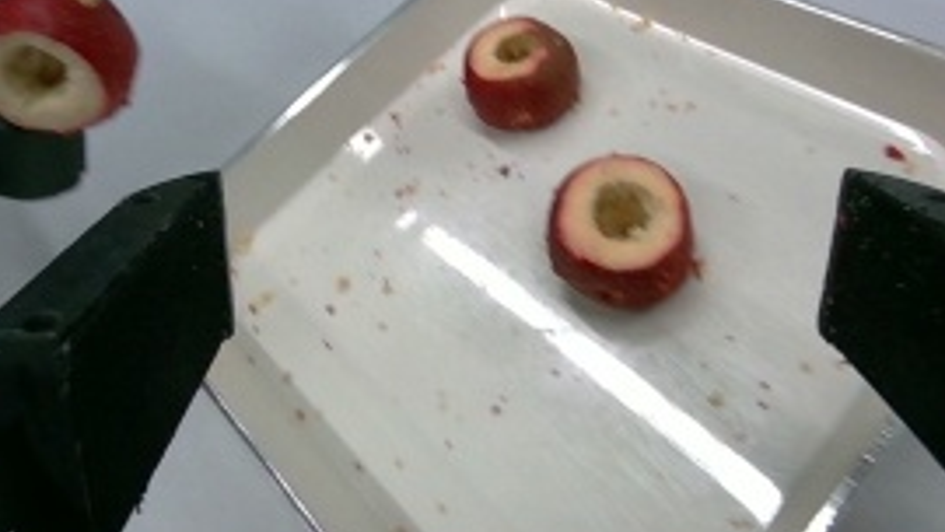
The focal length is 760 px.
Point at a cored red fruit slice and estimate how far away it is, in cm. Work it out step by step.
Position in the image: (621, 236)
Endpoints: (621, 155), (621, 306)
Span in the image = 306 - 155 = 151 px
Actual span ≈ 3.0 cm
Depth = focal length * actual span / span in the image = 760 * 3.0 / 151 = 15.1 cm
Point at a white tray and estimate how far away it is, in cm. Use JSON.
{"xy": [502, 428], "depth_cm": 15.2}
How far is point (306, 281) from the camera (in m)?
0.188
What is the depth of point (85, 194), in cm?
23.9
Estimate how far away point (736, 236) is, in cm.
16.0
